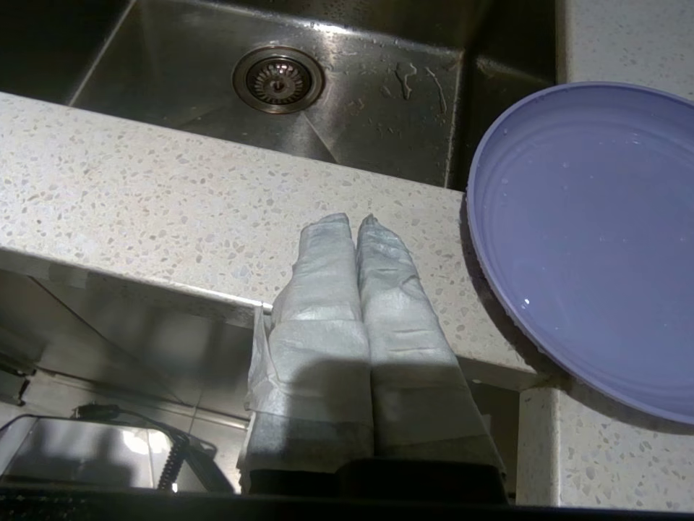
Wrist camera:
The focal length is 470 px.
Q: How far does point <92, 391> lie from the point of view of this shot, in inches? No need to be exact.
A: The depth is 39in.
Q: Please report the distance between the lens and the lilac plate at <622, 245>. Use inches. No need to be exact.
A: About 11in from the camera.
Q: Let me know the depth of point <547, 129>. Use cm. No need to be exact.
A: Around 28cm.
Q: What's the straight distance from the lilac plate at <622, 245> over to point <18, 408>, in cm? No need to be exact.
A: I get 116cm.
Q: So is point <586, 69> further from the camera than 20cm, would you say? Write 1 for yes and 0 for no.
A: 1
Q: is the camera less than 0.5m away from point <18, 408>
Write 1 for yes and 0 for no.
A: 0
